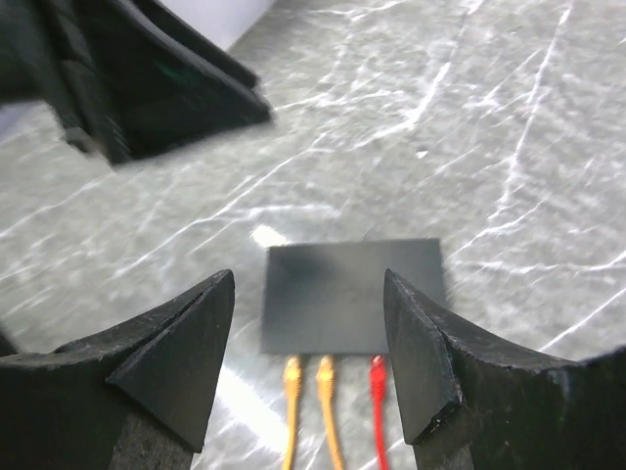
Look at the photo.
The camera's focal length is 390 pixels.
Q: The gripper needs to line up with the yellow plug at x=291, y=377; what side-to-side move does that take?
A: 0.7 inches left
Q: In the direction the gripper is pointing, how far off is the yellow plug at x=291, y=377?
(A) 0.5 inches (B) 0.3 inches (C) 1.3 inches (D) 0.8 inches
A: C
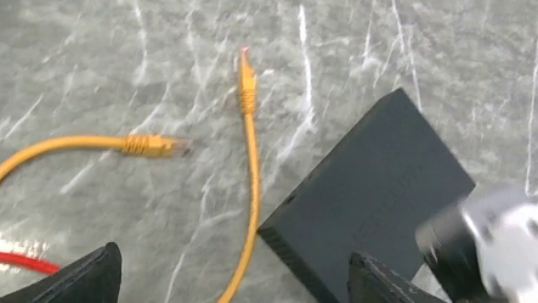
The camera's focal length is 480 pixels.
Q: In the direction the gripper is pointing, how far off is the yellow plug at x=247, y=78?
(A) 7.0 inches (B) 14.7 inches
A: A
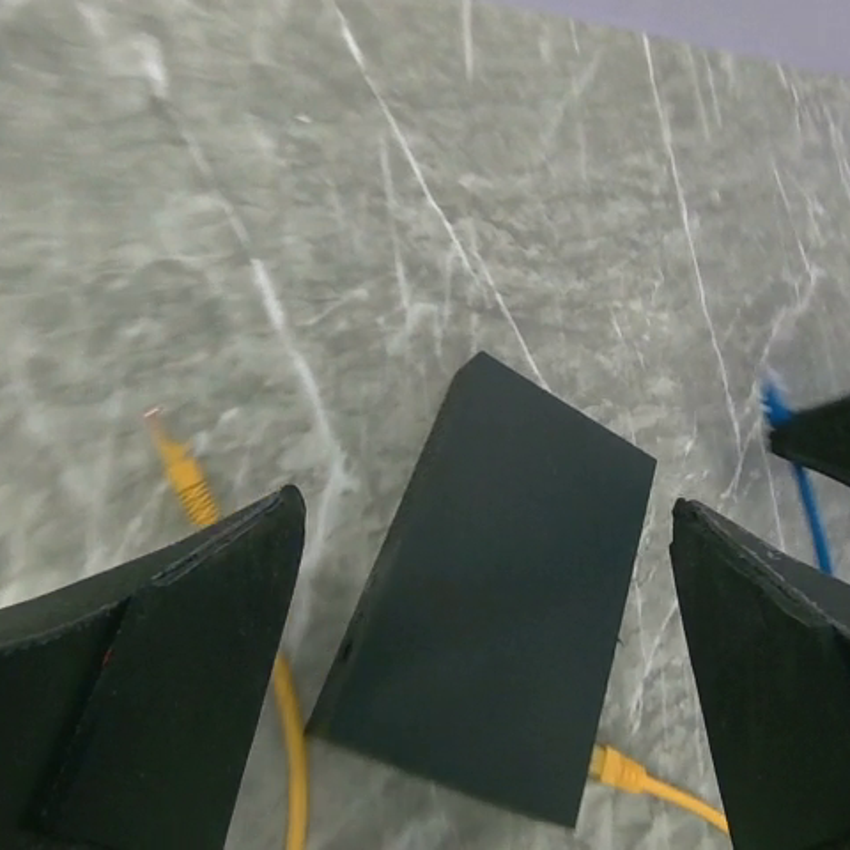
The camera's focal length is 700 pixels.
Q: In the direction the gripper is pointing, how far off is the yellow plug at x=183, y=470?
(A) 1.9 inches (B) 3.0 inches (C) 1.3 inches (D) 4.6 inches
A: A
